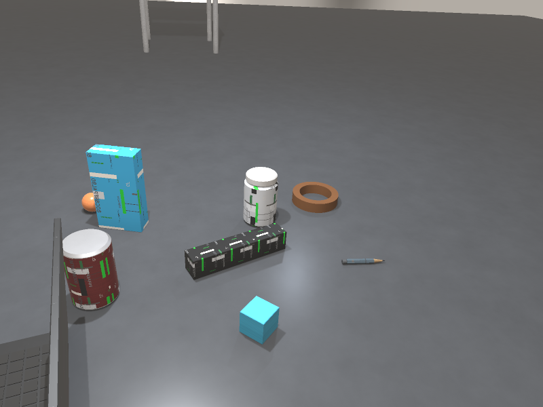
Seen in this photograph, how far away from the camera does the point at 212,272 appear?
0.762 metres

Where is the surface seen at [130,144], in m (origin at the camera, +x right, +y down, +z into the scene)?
(-0.412, -0.174, 1.240)

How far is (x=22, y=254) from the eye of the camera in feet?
2.563

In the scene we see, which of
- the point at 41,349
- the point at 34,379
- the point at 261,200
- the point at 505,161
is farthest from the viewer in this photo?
the point at 505,161

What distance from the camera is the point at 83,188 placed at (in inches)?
39.47

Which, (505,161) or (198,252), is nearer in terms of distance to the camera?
(198,252)

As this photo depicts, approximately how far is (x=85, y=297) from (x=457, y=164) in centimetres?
105.7

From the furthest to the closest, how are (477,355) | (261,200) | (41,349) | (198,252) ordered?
(261,200) > (198,252) > (477,355) > (41,349)

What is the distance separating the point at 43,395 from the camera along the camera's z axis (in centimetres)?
52.8

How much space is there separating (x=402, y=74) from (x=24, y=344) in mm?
2100

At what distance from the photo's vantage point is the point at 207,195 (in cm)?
100.6

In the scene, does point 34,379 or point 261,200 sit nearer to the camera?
point 34,379

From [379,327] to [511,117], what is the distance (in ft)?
4.555

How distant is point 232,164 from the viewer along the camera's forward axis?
1161 millimetres

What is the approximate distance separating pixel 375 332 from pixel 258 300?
0.627 feet

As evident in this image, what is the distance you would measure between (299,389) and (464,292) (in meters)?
0.374

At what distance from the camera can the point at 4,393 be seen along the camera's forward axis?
52.8 cm

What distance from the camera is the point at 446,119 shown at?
5.273 ft

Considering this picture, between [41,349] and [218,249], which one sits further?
[218,249]

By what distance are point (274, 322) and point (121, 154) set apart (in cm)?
41.2

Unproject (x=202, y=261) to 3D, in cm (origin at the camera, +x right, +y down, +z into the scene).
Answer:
(-12.0, 10.1, 73.7)

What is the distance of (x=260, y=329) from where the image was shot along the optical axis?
619 millimetres

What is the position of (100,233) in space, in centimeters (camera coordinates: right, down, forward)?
(-26.8, 4.6, 66.5)
